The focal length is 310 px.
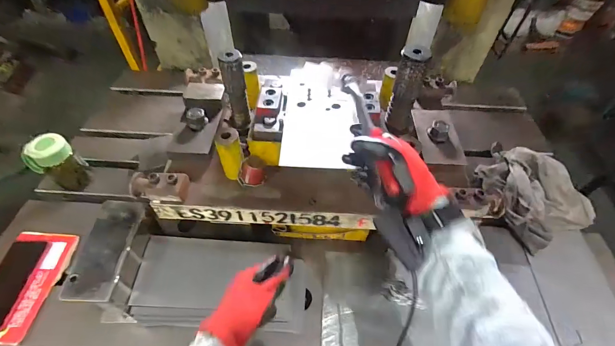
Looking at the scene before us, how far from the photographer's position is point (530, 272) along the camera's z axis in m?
0.608

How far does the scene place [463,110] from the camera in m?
0.945

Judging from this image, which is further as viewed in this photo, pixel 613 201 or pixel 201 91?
pixel 613 201

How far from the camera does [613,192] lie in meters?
2.026

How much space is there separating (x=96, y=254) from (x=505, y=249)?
0.760m

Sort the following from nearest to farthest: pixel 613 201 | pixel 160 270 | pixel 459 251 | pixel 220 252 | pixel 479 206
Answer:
pixel 459 251 → pixel 479 206 → pixel 160 270 → pixel 220 252 → pixel 613 201

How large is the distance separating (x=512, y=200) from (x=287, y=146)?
1.712 feet

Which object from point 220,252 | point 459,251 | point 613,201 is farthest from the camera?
point 613,201

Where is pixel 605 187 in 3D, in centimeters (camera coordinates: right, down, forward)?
(197.0, 9.5, 204.2)

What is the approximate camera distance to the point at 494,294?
0.300 metres

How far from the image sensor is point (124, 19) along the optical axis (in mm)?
1067

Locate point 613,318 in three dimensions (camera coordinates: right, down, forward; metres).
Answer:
(0.552, 0.262, 0.558)

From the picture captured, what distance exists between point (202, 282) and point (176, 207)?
16.2 cm

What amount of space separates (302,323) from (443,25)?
842 millimetres

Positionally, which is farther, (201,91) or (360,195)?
(201,91)

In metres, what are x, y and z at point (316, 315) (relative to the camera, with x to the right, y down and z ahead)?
(0.016, 0.253, 0.549)

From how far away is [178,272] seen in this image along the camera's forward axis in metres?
0.580

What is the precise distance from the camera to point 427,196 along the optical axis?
0.350 meters

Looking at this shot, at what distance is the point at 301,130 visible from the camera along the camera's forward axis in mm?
537

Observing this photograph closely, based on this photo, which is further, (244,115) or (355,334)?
(244,115)

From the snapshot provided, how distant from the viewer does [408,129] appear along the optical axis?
23.18 inches

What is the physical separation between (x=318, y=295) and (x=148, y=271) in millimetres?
306

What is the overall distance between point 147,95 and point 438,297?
977 millimetres
